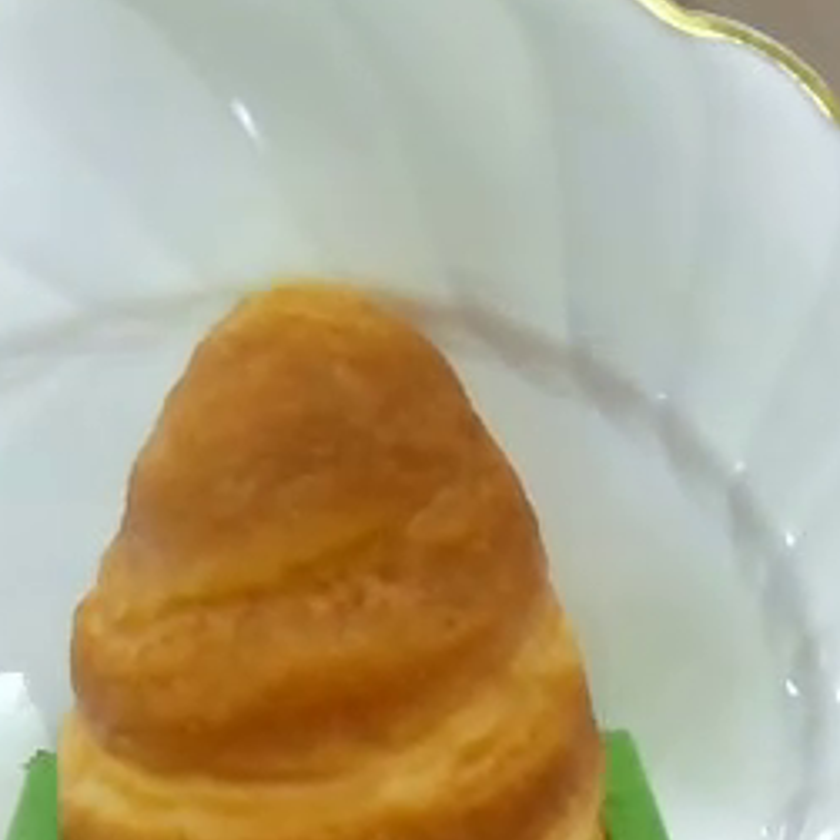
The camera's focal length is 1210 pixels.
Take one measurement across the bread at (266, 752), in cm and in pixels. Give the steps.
True size: about 5.3 cm
Edges: (61, 752), (600, 752)
Size in the image = 600 - 61 = 539 px
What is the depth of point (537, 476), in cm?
13.1
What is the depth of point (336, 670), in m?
0.102
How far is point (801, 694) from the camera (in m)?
0.140
